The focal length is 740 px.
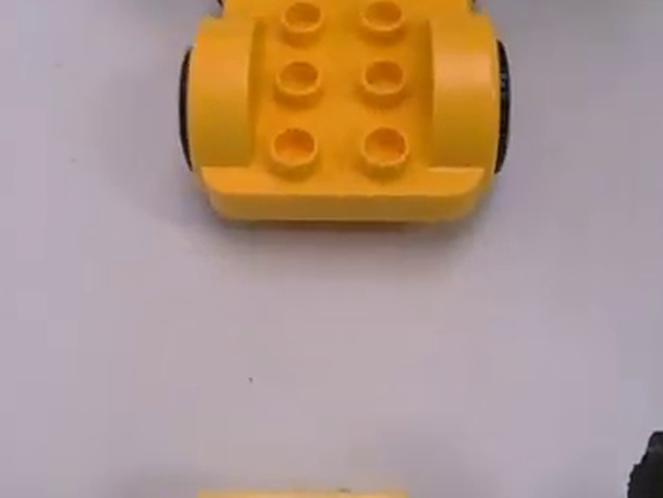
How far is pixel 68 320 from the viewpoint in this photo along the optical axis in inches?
5.53

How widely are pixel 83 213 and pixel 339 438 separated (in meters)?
0.07

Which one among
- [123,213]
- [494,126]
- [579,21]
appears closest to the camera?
[494,126]

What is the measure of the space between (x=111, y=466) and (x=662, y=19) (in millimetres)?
155

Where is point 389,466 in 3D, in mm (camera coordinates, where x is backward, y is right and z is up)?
(-128, 10, -37)

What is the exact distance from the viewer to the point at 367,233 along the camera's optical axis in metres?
0.15

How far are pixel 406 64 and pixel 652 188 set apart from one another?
5.6 cm

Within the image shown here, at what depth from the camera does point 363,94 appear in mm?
136

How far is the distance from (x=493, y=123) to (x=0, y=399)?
4.03 inches

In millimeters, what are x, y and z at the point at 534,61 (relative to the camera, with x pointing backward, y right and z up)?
(-169, 46, 43)

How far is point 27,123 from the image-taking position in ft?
0.54

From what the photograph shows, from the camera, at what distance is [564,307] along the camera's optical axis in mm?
141

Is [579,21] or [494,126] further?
[579,21]

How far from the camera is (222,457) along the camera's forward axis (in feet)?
0.42

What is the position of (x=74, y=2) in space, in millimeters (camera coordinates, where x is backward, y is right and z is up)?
(-182, -67, 64)

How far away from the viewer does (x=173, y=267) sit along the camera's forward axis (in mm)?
146

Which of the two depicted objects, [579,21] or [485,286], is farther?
[579,21]

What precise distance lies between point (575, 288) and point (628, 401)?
0.87 inches

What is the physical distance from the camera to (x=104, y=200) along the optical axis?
0.15m

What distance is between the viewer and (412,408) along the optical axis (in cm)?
13.2

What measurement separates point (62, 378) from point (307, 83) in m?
0.07

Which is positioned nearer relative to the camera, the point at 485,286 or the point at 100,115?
the point at 485,286

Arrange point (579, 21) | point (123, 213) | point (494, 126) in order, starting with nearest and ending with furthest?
point (494, 126)
point (123, 213)
point (579, 21)
